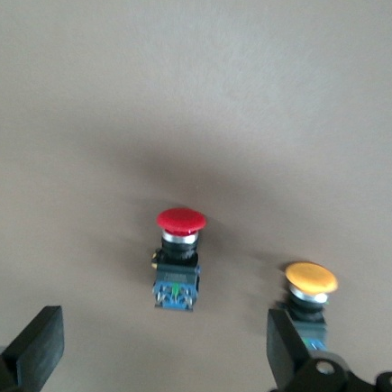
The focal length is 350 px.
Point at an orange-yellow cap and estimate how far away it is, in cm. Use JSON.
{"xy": [309, 282], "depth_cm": 27.2}
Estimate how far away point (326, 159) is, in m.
0.278
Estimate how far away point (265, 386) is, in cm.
32.8
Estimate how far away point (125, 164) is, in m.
0.289
